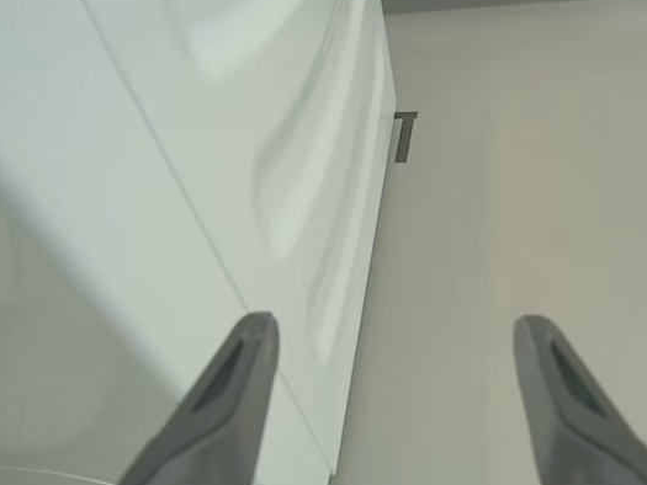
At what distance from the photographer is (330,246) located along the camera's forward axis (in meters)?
0.386

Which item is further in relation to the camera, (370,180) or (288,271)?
(370,180)

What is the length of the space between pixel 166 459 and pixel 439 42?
31.55 inches

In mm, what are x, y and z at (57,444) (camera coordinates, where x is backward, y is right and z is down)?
(-257, -115, 87)

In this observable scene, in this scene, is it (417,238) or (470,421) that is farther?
(417,238)

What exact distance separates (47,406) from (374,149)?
0.379m

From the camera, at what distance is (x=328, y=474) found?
35.8 centimetres

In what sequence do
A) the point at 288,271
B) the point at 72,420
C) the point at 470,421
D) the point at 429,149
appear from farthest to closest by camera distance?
the point at 429,149, the point at 470,421, the point at 288,271, the point at 72,420

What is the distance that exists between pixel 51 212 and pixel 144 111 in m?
0.049

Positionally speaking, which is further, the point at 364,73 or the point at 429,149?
the point at 429,149

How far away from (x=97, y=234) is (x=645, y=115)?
0.600 meters

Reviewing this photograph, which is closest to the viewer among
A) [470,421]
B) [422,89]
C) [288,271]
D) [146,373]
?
[146,373]

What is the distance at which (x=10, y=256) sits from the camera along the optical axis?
0.158m

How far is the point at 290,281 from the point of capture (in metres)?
0.302

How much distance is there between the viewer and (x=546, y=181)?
563mm

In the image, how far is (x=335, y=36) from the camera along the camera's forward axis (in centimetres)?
41.6

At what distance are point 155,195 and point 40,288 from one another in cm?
4.2

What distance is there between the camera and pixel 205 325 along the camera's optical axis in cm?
21.3

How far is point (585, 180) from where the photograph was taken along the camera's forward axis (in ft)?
1.817

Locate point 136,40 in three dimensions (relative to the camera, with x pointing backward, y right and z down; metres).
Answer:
(-0.182, -0.053, -0.056)

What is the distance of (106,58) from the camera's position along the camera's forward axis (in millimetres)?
169

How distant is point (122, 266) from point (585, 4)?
812mm

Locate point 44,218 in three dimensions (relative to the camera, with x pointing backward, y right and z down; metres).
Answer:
(-0.148, -0.066, -0.005)
